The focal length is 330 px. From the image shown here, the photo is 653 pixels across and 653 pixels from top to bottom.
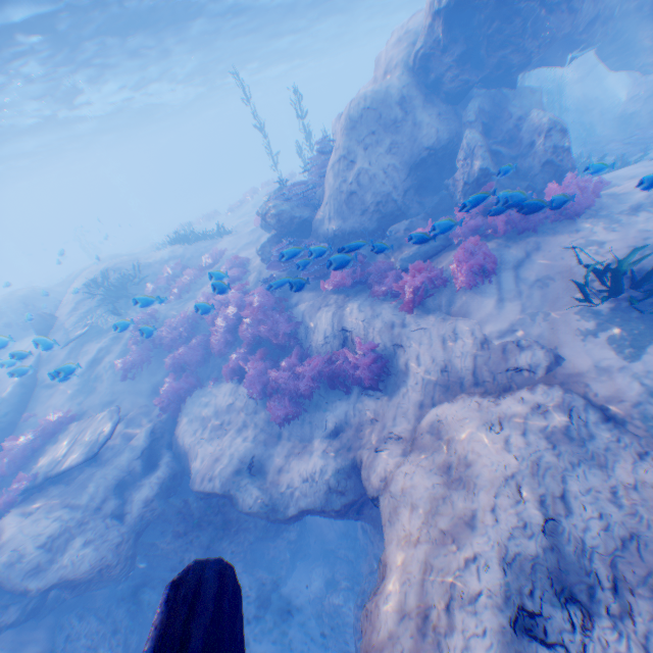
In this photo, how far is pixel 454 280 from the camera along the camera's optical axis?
27.0 ft

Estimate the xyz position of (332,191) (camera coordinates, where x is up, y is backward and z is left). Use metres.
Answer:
(5.01, -12.10, -0.21)

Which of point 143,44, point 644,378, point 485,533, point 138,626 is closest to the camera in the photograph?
point 485,533

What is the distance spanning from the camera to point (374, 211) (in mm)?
11508

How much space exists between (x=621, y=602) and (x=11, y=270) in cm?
10213

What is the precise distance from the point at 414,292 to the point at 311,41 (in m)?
39.3

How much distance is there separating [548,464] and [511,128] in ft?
37.0

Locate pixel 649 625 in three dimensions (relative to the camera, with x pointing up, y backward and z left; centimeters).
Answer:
(-339, -369, -365)

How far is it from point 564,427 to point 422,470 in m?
2.44

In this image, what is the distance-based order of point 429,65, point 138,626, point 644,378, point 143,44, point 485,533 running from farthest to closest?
point 143,44, point 429,65, point 138,626, point 644,378, point 485,533

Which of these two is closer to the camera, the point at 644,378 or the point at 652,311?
the point at 644,378

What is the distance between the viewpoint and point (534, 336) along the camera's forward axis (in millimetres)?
6895

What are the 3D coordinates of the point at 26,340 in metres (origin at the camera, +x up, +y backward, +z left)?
(-0.80, -19.06, 17.54)

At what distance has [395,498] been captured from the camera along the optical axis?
583 centimetres

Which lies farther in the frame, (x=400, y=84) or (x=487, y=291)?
(x=400, y=84)

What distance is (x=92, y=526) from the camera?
8609 mm

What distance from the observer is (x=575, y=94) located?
78.0 feet

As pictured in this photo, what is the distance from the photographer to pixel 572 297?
6785 millimetres

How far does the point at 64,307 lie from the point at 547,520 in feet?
69.0

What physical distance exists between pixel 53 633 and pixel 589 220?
17115 mm

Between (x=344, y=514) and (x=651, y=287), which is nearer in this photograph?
(x=651, y=287)

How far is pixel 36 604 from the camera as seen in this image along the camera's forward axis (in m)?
8.19

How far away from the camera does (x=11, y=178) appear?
152 ft
